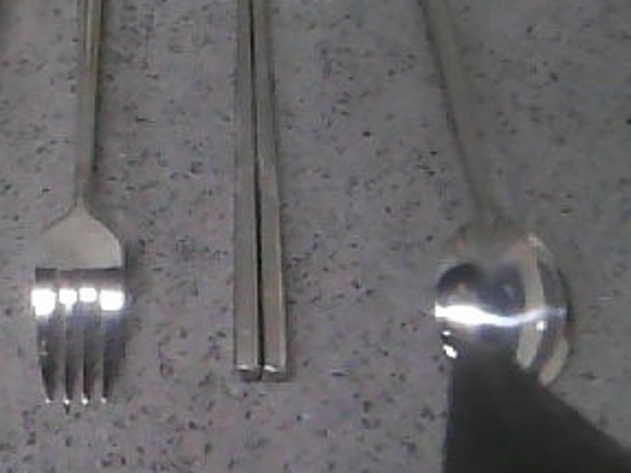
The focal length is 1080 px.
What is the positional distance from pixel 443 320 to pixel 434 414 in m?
0.028

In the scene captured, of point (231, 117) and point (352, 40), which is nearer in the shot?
point (231, 117)

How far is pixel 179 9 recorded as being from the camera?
0.354 metres

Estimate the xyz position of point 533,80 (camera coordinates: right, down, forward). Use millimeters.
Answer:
(69, -50, 355)

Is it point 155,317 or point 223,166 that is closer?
point 155,317

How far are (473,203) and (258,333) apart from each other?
78 mm

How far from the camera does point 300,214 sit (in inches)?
12.45

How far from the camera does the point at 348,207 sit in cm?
31.9

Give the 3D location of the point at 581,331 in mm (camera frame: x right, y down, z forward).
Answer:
(70, 25, 308)

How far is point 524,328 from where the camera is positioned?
0.304 metres

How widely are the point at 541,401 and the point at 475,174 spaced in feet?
0.743

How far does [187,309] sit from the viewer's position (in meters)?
0.295

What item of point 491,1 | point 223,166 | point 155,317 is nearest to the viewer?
point 155,317

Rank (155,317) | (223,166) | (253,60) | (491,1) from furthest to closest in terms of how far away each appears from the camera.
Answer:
(491,1) > (253,60) > (223,166) > (155,317)

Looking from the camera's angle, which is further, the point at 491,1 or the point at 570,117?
the point at 491,1

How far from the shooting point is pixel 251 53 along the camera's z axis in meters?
0.347

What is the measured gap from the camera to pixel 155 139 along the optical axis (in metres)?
0.324

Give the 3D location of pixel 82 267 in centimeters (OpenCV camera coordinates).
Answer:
(-6.4, 0.9, 29.4)

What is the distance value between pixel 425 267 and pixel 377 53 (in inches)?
3.16

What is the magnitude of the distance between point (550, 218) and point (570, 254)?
0.012 meters

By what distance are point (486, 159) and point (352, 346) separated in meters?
0.077

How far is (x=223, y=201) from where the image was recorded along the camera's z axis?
315mm

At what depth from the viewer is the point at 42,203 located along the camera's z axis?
1.005ft
